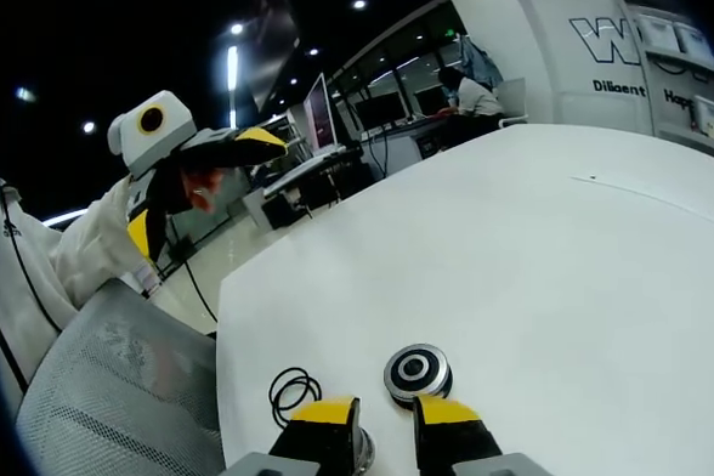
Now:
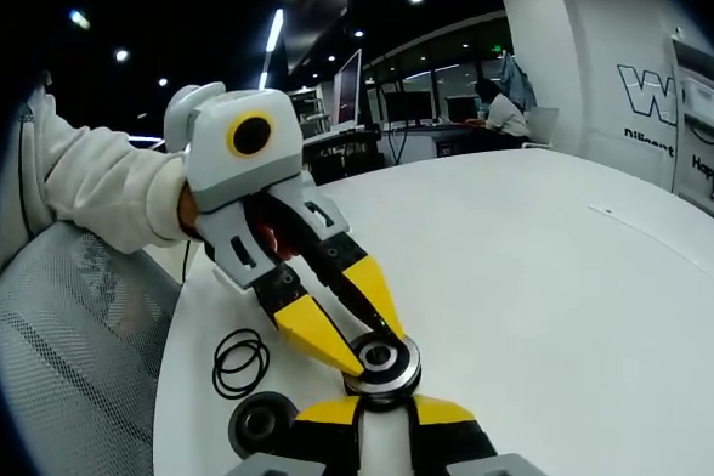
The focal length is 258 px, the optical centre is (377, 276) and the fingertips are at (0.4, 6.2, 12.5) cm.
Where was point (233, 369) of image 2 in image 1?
[289, 406]
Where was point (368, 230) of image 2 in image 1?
[372, 249]
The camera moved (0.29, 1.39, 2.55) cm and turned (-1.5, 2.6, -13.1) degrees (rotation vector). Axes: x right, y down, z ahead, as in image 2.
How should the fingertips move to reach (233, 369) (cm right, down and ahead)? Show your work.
In image 1: (289, 406)
Lens distortion: too large to triangulate
Estimated depth: about 15.1 cm
Right of the camera: about -10.0 cm
Down from the camera: about 6.5 cm
Offset = (right, down, depth) - fingertips = (-10.0, 6.5, 15.1) - (0.4, 6.2, 12.5) = (-10.4, 0.3, 2.6) cm
Between the fingers? no
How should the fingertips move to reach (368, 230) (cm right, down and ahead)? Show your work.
In image 1: (372, 249)
Lens distortion: too large to triangulate
Estimated depth: about 30.4 cm
Right of the camera = (x - centre x) * depth / focal length = (368 - 377) * 30.4 / 258 = -1.1 cm
Down from the camera = (y - centre y) * depth / focal length = (230 - 276) * 30.4 / 258 = -5.4 cm
Offset = (right, down, depth) - fingertips = (-1.1, -5.4, 30.4) - (0.4, 6.2, 12.5) = (-1.5, -11.6, 17.9) cm
Between the fingers? no
